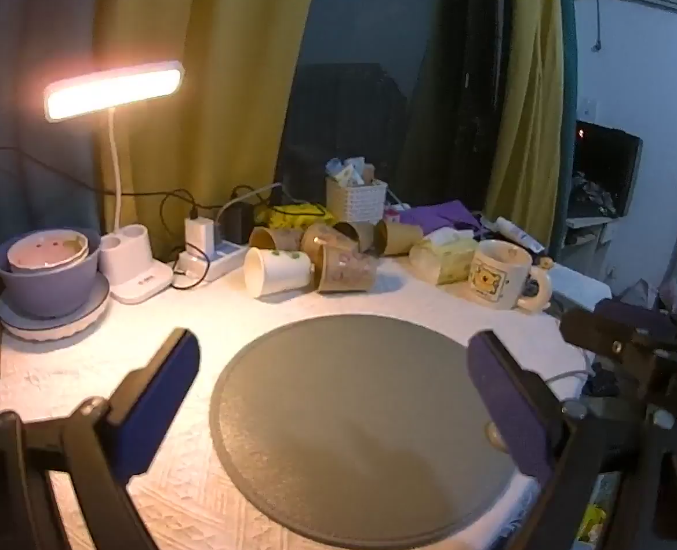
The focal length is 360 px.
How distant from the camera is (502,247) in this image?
56.6cm

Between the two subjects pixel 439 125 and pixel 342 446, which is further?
pixel 439 125

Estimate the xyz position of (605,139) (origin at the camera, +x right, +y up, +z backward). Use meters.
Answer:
(1.475, 0.692, -1.426)

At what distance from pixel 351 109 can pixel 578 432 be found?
1.041 metres

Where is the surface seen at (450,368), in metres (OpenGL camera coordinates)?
(0.132, -0.113, -0.400)

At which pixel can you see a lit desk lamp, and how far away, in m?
(116, 90), 0.264 m

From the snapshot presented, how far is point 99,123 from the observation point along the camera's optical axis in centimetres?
35.5

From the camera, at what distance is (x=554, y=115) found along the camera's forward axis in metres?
1.042

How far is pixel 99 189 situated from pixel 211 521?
0.438 meters

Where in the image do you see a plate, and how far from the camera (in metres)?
[54, 328], 0.313 metres

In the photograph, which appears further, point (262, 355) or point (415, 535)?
point (262, 355)

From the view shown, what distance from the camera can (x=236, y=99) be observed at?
0.499 meters

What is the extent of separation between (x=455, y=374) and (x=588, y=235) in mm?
1447

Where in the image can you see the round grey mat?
(362, 454)

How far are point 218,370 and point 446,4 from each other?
55.46 inches

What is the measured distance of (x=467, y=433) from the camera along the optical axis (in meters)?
0.309

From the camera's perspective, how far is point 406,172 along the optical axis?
1335 millimetres

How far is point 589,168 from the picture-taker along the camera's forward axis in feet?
5.007

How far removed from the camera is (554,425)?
0.230ft

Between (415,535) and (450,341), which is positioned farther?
(450,341)
